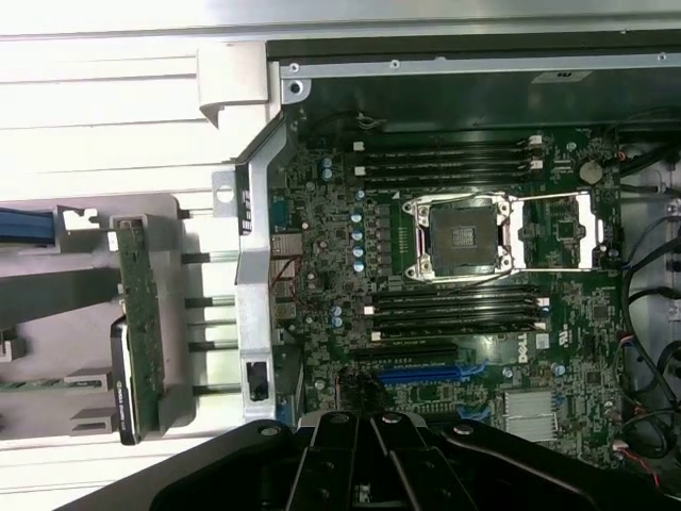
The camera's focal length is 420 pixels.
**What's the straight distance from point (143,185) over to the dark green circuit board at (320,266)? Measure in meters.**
Looks like 0.173 m.

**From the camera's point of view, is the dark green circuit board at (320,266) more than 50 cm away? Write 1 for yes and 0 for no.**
0

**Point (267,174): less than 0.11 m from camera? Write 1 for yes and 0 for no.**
0

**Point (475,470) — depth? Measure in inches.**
About 3.8 in.

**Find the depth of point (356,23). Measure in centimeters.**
Looks like 36.6 cm.

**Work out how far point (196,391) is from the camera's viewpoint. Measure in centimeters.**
About 37.7 cm from the camera.

